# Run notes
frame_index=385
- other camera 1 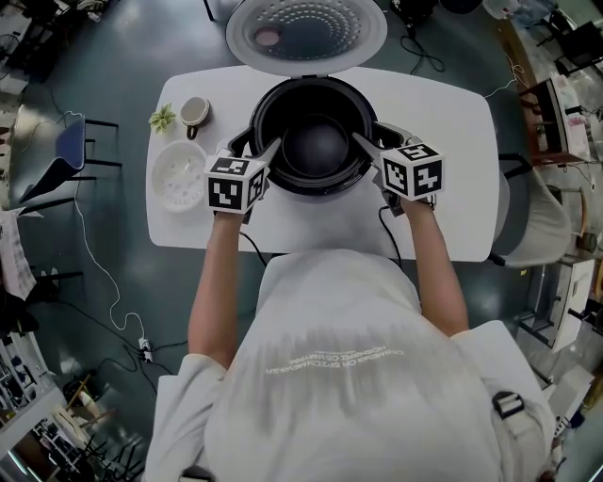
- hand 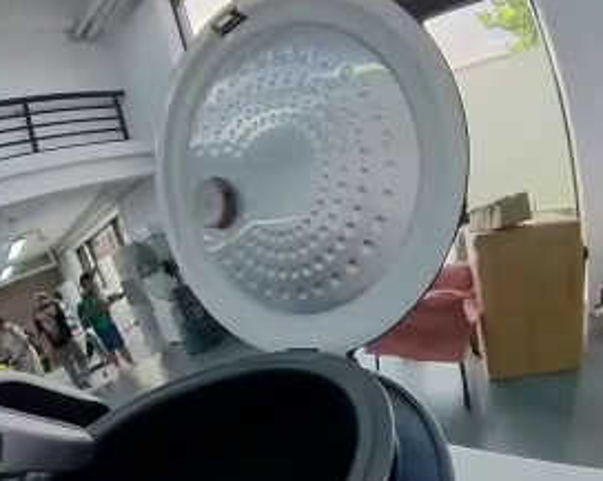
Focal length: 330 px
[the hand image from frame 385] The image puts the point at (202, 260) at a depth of 0.3 m.
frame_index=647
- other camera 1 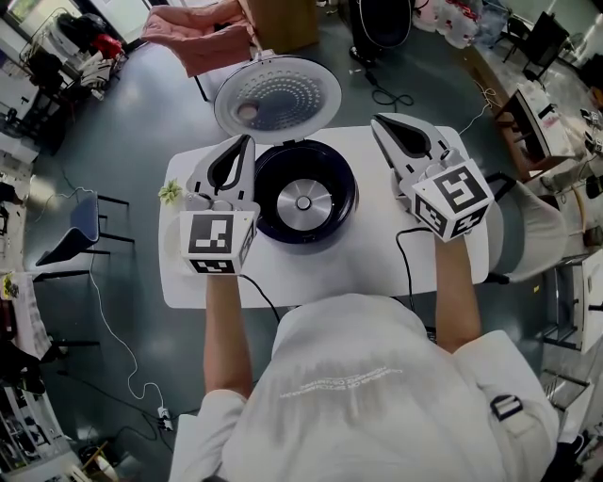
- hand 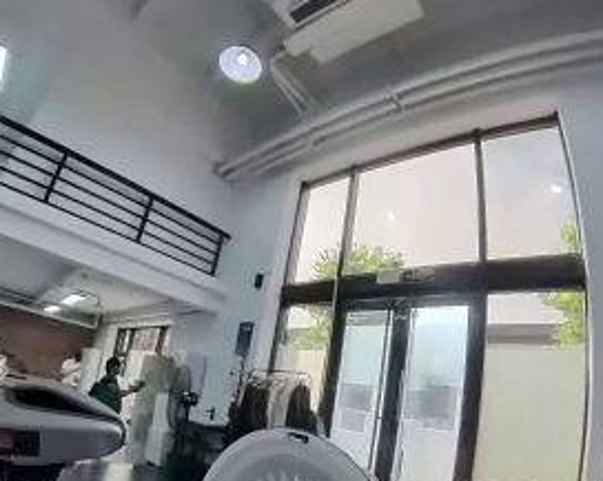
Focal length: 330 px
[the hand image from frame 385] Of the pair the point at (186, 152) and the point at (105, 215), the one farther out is the point at (105, 215).
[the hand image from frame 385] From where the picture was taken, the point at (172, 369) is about 3.4 m away.
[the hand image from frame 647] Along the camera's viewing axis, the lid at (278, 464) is 0.3 m out.
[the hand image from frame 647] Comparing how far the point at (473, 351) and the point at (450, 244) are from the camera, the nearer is the point at (473, 351).
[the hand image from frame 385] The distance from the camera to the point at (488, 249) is 1.5 m.
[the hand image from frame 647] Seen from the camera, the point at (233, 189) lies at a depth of 5.8 m.
